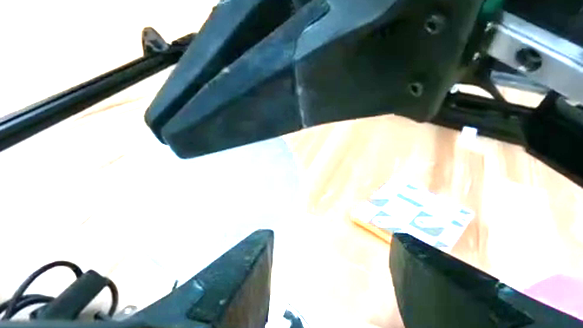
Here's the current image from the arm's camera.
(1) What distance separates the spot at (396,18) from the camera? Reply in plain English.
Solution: It's roughly 9.4 centimeters from the lens.
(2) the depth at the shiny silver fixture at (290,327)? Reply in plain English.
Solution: The camera is 22.5 centimeters from the shiny silver fixture at (290,327).
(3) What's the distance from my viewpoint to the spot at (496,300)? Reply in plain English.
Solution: 6.4 centimeters or so.
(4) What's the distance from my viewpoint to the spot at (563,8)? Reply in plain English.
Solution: 9.4 centimeters, roughly.
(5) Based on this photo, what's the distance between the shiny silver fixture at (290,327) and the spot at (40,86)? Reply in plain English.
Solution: Looks like 46.2 centimeters.
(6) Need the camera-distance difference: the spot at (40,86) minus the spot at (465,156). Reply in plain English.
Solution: 7.9 centimeters behind.
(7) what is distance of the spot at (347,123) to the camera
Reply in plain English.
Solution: It's 45.2 centimeters away.
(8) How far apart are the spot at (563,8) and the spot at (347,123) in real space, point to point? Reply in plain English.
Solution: Around 35.7 centimeters, point to point.
